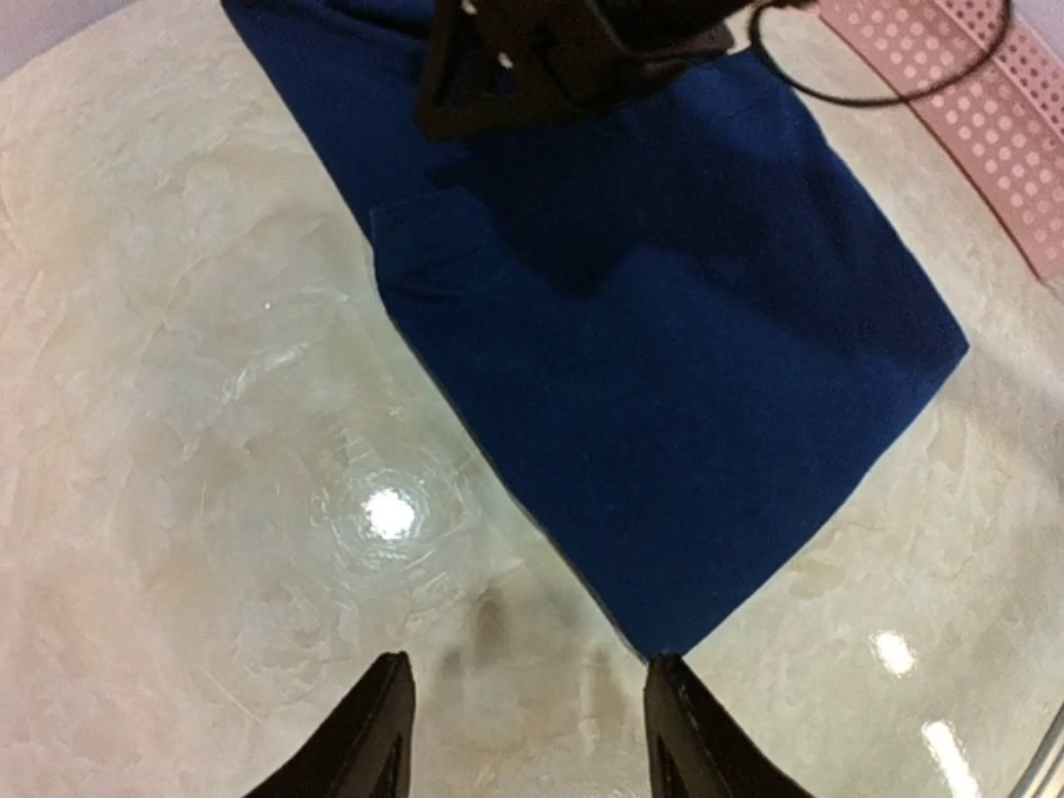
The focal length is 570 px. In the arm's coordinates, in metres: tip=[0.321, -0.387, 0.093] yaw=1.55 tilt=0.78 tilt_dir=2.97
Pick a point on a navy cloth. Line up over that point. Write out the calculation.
Navy cloth: at (674, 320)
Going straight down, the gripper lands at: (489, 636)
Offset right in the picture ≈ 0.070 m
Offset up in the picture ≈ 0.117 m
Picture right, in the arm's axes = (cos(yaw), sin(yaw)) = (cos(1.55), sin(1.55)) = (0.021, 1.000)
Picture up, in the arm's axes = (-sin(yaw), cos(yaw)) = (-1.000, 0.021)
Move = offset right · picture right + offset up · picture up = 0.070 · (0.021, 1.000) + 0.117 · (-1.000, 0.021) = (-0.116, 0.072) m
New position = tip + move = (0.321, -0.387) + (-0.116, 0.072) = (0.205, -0.315) m
Length of the move = √((-0.116)² + 0.072²) = 0.137 m
Already lined up (within 0.02 m)? 0.137 ≥ 0.02, so no
